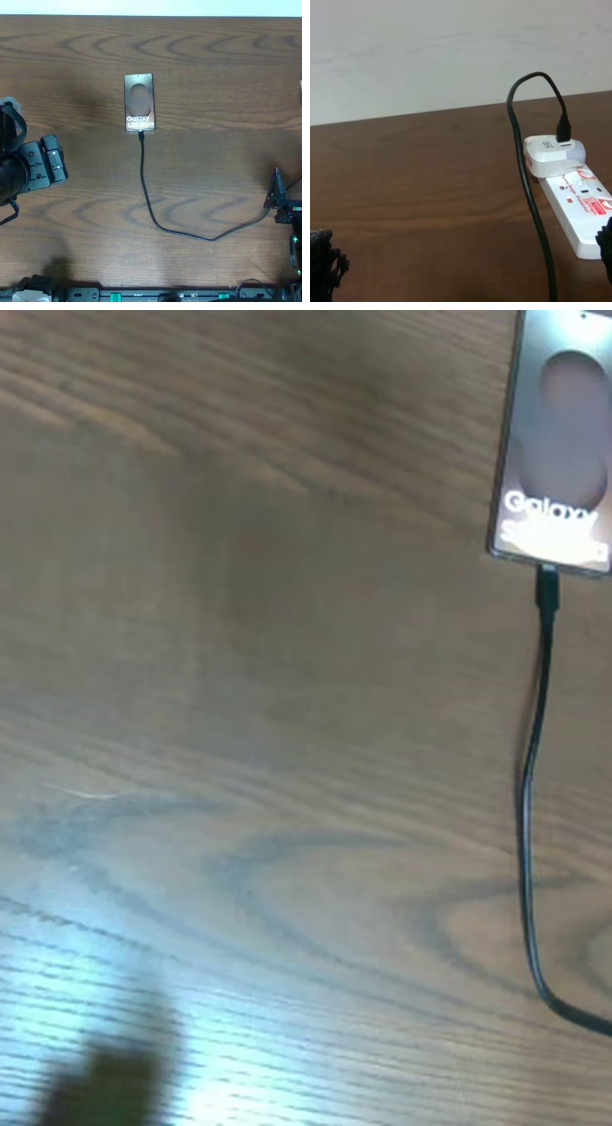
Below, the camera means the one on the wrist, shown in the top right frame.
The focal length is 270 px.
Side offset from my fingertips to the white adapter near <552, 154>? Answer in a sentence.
For the fingers to line up with the white adapter near <552, 154>, the hand should shift 11.3 centimetres right.
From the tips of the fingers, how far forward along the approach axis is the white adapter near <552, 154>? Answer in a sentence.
Only counting the approach direction, the white adapter near <552, 154> is forward of the fingertip plane by 22.6 centimetres.
